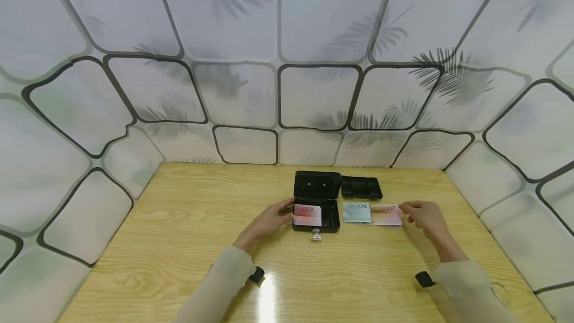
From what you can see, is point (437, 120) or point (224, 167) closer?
point (437, 120)

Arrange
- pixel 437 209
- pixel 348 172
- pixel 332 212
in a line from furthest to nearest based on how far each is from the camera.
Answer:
pixel 348 172 > pixel 332 212 > pixel 437 209

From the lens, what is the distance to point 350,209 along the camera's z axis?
0.615m

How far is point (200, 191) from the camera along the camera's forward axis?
0.656 meters

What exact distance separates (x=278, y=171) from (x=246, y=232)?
30.7cm

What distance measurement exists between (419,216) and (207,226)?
52.4 cm

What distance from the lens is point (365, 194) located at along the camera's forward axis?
2.132 feet

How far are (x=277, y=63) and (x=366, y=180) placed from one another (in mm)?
465

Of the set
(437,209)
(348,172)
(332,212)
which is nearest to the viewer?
(437,209)

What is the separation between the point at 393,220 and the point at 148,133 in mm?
744

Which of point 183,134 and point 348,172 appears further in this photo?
point 348,172

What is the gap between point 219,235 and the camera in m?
0.560

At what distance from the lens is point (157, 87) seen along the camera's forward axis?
51.7 cm

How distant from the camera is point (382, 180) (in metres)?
0.700

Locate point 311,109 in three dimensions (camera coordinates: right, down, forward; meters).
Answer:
(0.066, -0.150, 0.562)

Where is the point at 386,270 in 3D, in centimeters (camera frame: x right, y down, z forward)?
(23.5, 28.4, 50.3)

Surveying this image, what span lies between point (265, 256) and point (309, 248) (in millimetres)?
109

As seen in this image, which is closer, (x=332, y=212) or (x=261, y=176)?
(x=332, y=212)

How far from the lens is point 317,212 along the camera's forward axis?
0.602m

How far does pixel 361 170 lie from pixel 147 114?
667 millimetres

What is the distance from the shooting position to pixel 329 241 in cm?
55.1

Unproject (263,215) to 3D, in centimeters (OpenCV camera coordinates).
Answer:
(-5.4, 14.6, 51.7)

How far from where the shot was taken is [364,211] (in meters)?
0.605
